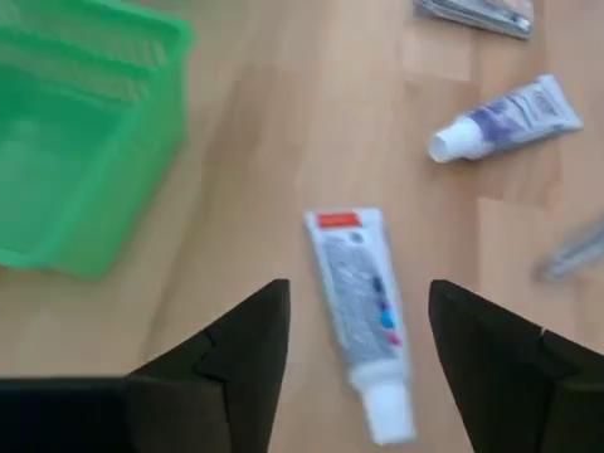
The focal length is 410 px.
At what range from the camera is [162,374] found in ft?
0.20

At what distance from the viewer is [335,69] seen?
24.0cm

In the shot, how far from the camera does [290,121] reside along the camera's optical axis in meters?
0.22

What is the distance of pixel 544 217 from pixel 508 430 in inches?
6.55

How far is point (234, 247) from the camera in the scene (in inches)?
7.44

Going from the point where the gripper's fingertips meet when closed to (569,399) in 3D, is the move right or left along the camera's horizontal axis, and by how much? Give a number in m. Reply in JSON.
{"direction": "right", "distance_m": 0.019}

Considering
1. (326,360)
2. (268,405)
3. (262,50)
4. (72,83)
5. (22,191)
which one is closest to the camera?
(268,405)

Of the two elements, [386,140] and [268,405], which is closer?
[268,405]

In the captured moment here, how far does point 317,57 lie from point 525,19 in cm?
14.1

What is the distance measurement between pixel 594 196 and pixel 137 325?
0.770 feet

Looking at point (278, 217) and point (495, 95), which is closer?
point (278, 217)

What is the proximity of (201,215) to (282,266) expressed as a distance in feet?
0.15

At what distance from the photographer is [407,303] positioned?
180mm

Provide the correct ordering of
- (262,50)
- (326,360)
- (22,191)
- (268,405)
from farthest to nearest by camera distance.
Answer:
(262,50), (22,191), (326,360), (268,405)

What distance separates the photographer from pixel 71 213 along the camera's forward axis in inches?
5.15

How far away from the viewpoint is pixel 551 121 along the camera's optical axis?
21.8 centimetres

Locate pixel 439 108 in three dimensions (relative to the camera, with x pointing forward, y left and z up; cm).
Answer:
(23.0, -7.9, 6.8)

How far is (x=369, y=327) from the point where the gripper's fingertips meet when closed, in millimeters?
58

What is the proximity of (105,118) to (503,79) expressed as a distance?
22.9 cm

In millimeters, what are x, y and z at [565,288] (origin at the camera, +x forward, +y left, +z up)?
(185, -125, -30)

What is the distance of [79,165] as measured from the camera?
20.3cm

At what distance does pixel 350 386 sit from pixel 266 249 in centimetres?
7.0

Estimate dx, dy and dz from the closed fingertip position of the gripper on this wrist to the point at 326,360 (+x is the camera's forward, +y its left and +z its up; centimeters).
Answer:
(6.0, 0.6, -3.6)

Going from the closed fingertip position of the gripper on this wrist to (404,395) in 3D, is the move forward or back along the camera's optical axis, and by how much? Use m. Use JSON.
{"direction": "forward", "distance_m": 0.040}

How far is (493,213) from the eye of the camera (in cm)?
20.2

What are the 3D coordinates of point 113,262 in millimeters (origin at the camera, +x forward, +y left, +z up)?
(184, 83, -16)

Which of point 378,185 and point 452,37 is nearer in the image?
point 378,185
